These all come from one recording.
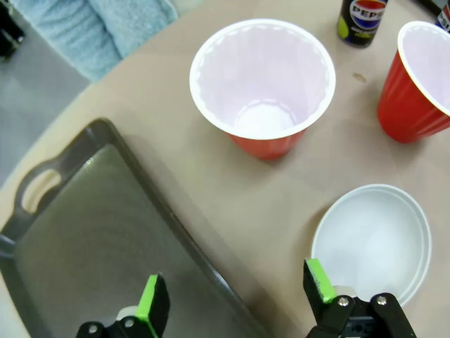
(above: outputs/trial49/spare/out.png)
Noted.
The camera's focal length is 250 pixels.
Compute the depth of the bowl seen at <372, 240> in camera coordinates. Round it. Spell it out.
Twenty-one centimetres
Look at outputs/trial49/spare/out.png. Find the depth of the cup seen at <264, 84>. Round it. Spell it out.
Twenty-four centimetres
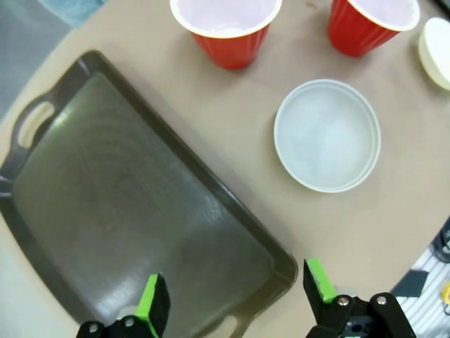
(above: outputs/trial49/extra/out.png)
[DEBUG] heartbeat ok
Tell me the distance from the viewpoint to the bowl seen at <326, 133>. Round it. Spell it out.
Twenty-six centimetres
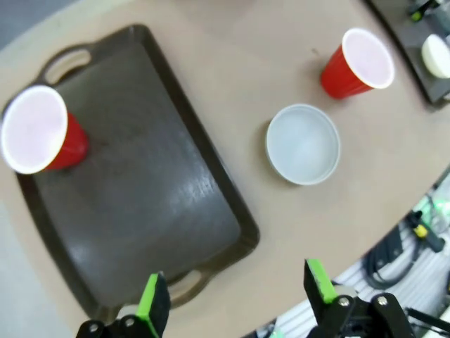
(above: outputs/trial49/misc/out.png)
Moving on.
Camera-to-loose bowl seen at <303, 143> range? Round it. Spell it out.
Thirty-six centimetres
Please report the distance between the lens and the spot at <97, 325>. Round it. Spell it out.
Eight centimetres
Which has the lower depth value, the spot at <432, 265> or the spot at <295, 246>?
The spot at <295, 246>
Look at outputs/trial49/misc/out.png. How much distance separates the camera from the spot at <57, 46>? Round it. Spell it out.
Thirty-three centimetres
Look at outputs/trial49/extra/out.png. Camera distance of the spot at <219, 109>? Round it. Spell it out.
Twenty-eight centimetres
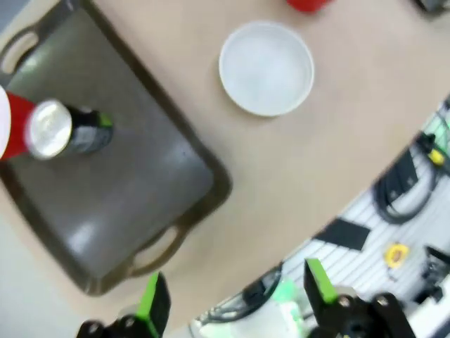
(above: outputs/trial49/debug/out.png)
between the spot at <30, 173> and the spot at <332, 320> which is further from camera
The spot at <30, 173>
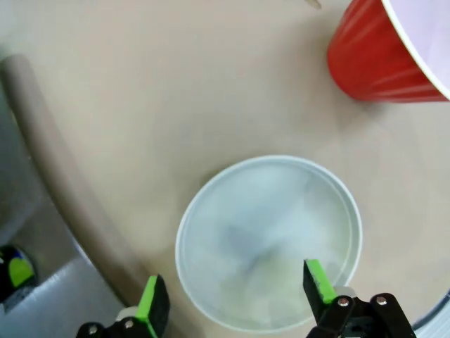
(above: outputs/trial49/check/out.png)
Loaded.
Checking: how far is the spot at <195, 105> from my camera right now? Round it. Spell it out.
Eighteen centimetres
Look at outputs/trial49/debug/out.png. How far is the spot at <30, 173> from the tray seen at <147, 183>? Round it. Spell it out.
Eighteen centimetres
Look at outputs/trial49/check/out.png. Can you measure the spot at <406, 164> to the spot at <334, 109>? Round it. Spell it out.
Ten centimetres
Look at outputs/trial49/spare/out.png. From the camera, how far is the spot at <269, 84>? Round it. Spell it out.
Twenty-four centimetres
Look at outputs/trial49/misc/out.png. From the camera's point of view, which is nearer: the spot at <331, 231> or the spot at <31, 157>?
The spot at <31, 157>
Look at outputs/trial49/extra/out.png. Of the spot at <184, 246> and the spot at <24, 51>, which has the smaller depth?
The spot at <184, 246>
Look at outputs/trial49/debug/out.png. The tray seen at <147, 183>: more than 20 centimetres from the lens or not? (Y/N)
Y
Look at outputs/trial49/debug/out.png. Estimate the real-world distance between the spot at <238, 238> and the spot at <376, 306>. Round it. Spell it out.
Twenty-seven centimetres
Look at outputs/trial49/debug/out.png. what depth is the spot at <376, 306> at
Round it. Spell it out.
Eight centimetres
